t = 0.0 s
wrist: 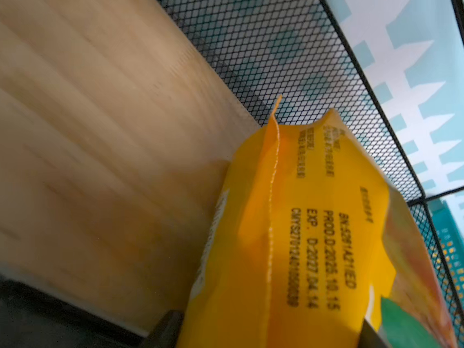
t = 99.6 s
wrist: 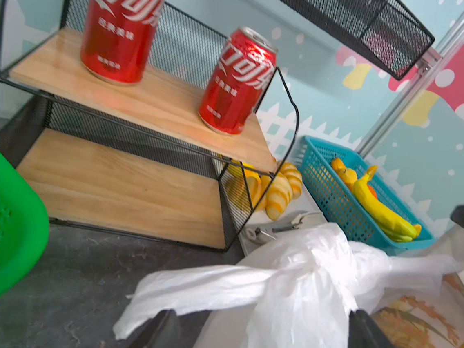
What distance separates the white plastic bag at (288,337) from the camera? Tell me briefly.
17.2 cm, roughly.
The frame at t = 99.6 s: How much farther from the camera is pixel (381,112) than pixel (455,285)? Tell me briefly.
by 51.5 cm
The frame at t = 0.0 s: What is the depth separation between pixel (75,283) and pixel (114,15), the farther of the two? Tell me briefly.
Pixel (114,15) is farther by 4.5 cm.
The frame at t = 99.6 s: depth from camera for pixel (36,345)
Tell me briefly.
Approximately 27.3 cm.
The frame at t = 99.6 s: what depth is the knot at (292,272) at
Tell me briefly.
Its depth is about 19.5 cm.
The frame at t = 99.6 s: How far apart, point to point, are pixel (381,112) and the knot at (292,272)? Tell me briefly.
They're about 77.1 cm apart.
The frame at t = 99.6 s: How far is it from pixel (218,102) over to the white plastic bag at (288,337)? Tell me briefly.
~24.2 cm
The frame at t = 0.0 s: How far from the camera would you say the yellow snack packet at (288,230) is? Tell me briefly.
The yellow snack packet at (288,230) sits about 8.5 cm away.
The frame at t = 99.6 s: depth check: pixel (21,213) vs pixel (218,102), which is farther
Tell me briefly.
My answer is pixel (218,102).
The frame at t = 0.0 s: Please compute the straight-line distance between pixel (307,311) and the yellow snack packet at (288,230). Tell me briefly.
approx 2.2 cm
